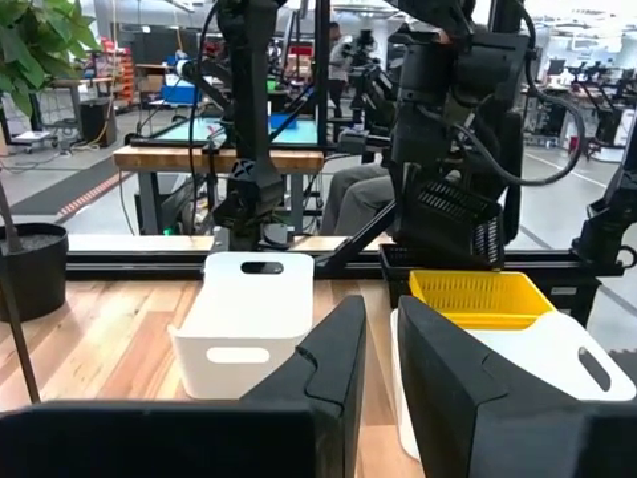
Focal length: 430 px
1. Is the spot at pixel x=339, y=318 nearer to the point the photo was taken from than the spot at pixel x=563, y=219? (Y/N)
Y
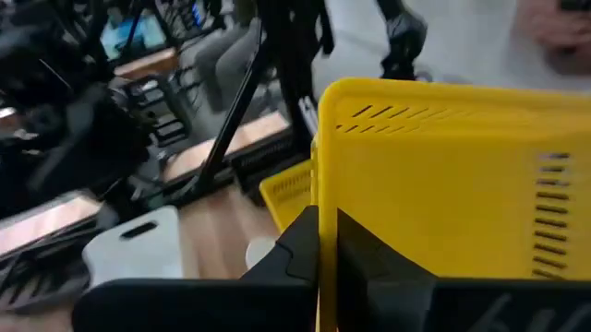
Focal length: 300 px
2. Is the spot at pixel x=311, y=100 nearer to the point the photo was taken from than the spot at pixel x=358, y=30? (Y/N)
Y
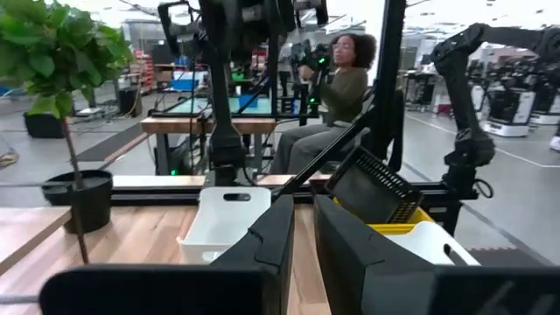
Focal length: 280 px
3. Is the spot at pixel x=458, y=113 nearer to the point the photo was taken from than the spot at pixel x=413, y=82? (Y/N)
Y
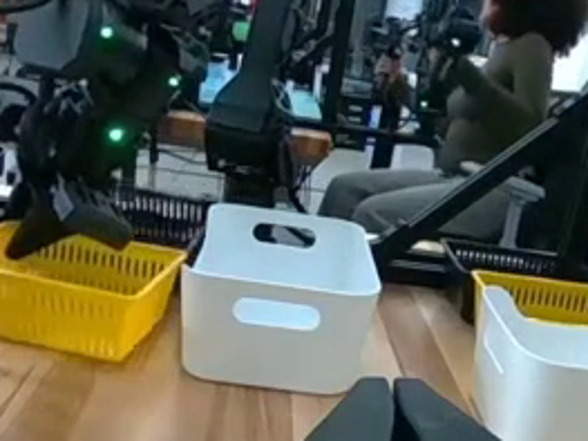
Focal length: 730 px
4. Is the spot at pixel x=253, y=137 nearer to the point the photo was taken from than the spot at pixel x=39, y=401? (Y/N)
N
